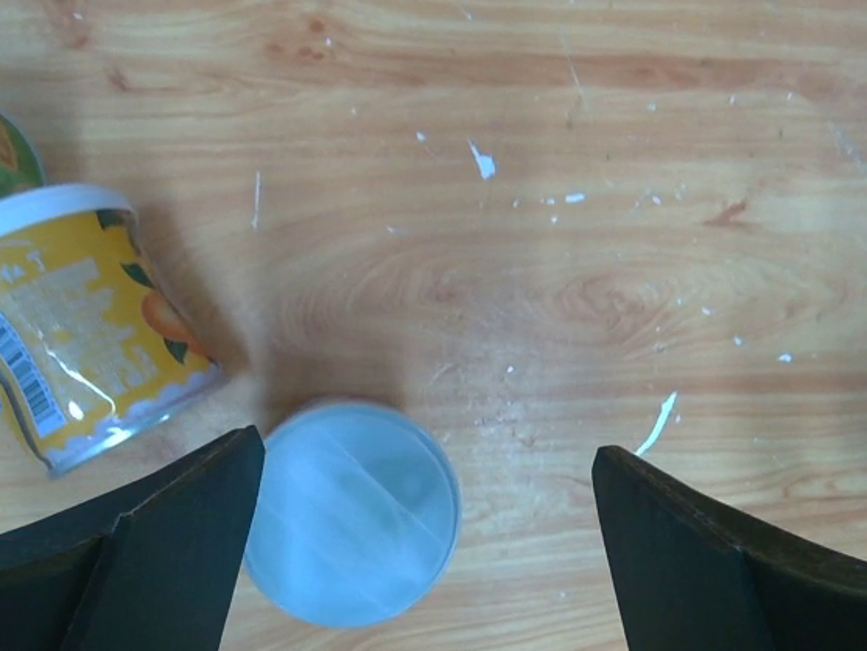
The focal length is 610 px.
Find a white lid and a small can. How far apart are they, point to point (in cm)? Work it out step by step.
White lid: at (11, 214), depth ≈ 16.6 cm
Small can: at (39, 281), depth ≈ 16.7 cm
Gap across the image ≈ 2.0 cm
Depth gap = 16.7 − 16.6 = 0.1 cm
Straight-line distance = √(gap across the image² + depth gap²) = √(2.0² + 0.1²) = 2.0 cm
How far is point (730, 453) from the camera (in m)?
0.279
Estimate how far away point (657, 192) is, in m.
0.266
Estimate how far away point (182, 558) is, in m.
0.106
